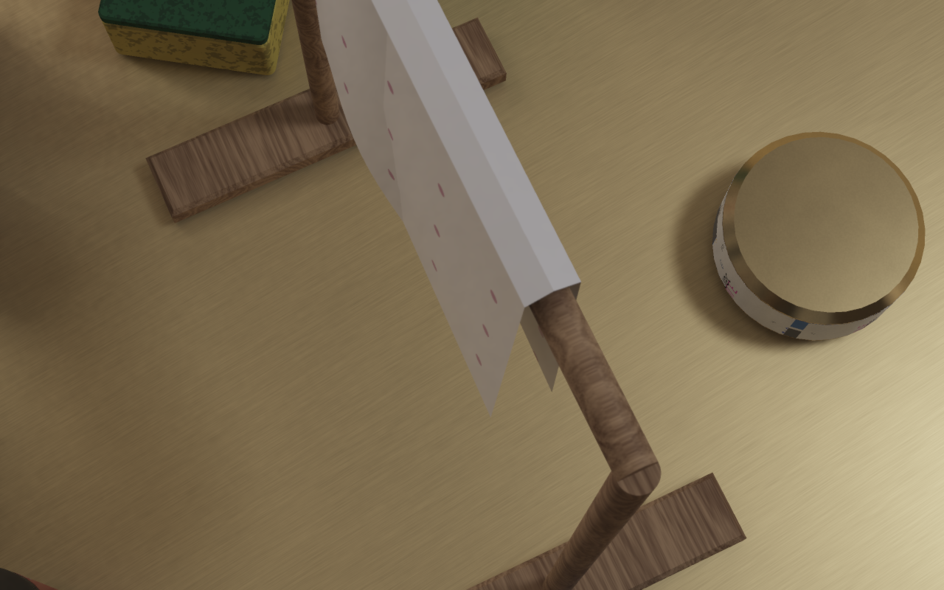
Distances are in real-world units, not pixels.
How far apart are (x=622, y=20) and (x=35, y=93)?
267 millimetres

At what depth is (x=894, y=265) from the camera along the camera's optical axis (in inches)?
25.39

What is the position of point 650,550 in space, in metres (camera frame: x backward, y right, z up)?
(-0.634, 0.072, -0.104)

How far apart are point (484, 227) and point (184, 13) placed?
34.1cm

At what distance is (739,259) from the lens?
646 millimetres

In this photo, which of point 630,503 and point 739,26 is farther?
point 739,26

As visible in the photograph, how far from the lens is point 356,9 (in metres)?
0.407

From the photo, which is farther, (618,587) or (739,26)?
(739,26)

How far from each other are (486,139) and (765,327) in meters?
0.324

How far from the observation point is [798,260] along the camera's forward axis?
0.645 metres

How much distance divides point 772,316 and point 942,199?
0.104 meters

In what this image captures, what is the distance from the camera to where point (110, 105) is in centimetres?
69.7

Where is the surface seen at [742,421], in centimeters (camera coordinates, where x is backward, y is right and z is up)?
(-66.2, 11.5, -5.4)

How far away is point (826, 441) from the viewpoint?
660 mm

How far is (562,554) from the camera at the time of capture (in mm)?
520

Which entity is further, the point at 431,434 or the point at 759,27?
the point at 759,27

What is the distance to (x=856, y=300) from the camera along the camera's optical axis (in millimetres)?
641
